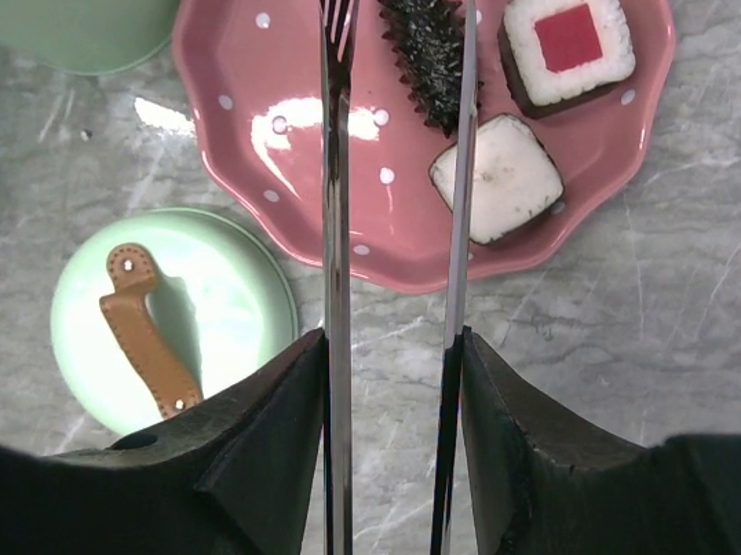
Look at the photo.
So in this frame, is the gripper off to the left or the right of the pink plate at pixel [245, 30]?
right
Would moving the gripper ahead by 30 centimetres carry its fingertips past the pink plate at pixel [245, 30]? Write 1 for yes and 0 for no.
1
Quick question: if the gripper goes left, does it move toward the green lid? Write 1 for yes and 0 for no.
1
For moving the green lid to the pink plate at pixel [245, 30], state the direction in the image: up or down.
up
